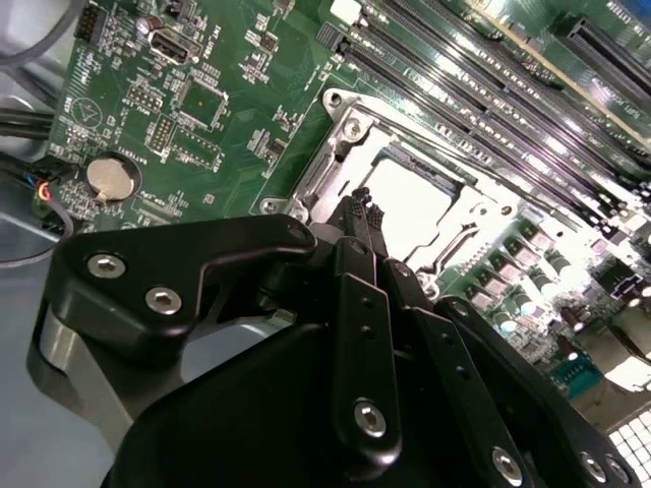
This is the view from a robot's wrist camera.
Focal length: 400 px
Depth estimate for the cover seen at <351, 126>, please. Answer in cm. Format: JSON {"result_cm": 16}
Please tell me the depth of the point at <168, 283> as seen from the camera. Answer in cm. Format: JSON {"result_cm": 8}
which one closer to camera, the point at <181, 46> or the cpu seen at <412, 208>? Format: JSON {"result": "point at <181, 46>"}
